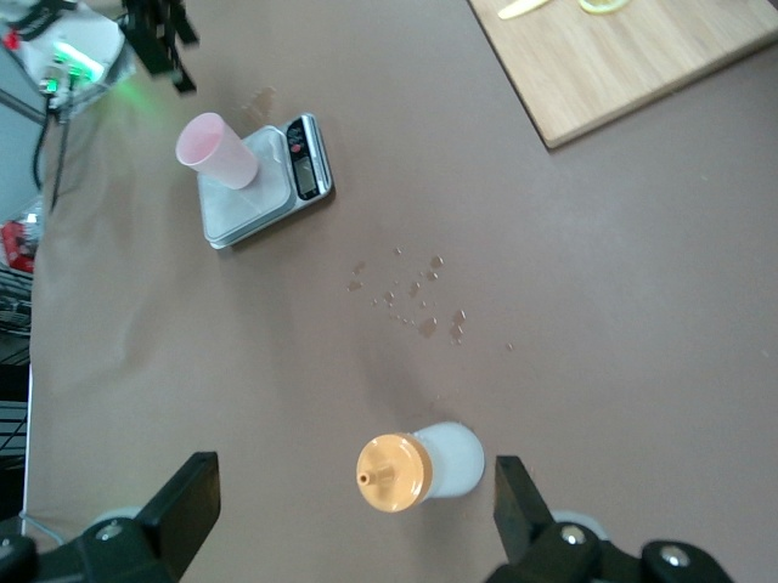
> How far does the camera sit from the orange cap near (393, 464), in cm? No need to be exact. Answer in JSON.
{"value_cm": 33}
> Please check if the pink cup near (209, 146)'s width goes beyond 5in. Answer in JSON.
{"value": false}
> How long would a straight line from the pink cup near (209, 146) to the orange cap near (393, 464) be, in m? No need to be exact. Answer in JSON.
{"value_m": 0.46}
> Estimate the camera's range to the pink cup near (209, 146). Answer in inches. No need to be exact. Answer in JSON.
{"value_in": 23}
